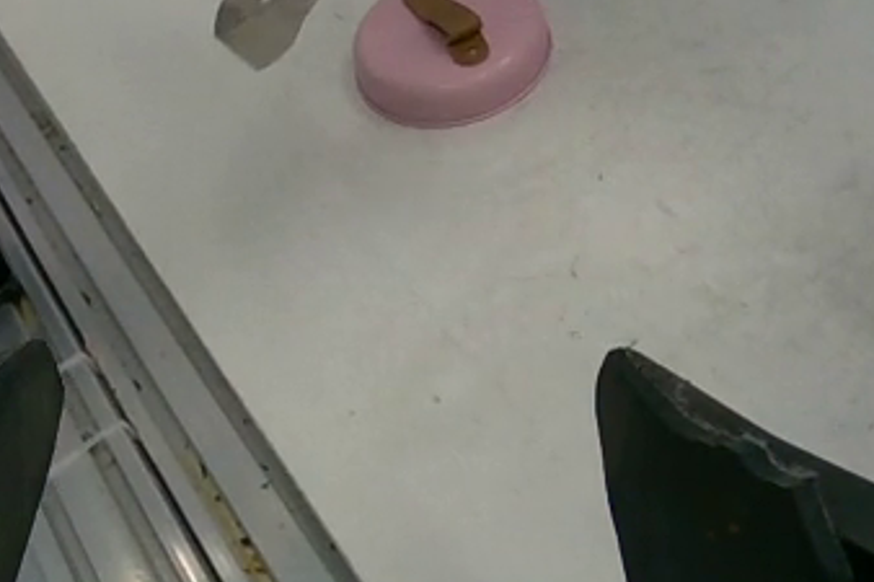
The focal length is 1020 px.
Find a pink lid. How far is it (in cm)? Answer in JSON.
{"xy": [409, 76], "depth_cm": 53.4}
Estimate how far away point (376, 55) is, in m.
0.55
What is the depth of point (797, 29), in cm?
51.9
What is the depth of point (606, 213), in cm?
47.6
